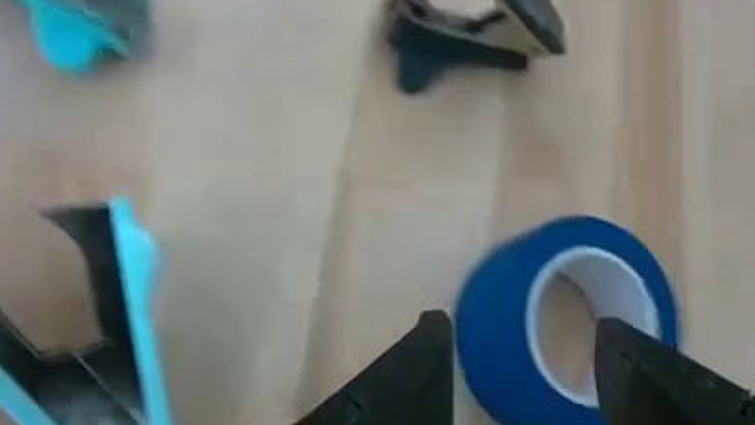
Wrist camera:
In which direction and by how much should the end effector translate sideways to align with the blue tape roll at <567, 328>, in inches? From here, 1.0 inches right.
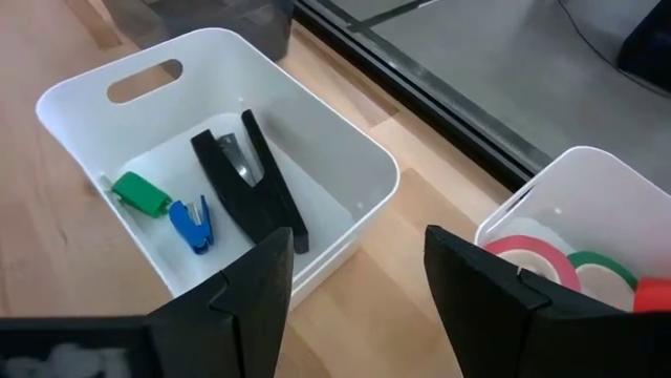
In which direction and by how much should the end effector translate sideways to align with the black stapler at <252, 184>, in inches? From here, 2.7 inches left.
